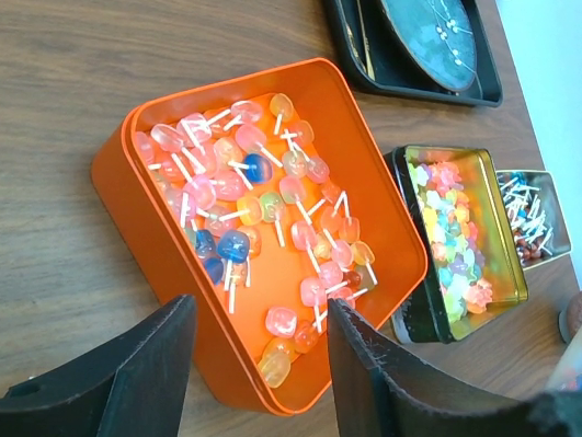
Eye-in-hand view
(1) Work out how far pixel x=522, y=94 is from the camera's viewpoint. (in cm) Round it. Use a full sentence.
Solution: Relative to the camera, pixel x=522, y=94 sits at a depth of 75 cm.
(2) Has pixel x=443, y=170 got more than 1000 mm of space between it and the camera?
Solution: No
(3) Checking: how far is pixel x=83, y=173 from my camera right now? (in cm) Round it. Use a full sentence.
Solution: Along the camera's viewing axis, pixel x=83, y=173 is 24 cm out.
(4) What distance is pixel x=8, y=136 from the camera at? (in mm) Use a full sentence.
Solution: Pixel x=8, y=136 has a depth from the camera of 220 mm.
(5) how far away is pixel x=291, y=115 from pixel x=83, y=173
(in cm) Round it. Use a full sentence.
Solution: The segment joining pixel x=83, y=173 and pixel x=291, y=115 has a length of 17 cm.
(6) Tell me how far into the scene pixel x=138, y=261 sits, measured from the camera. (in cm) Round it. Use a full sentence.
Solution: The depth of pixel x=138, y=261 is 24 cm.
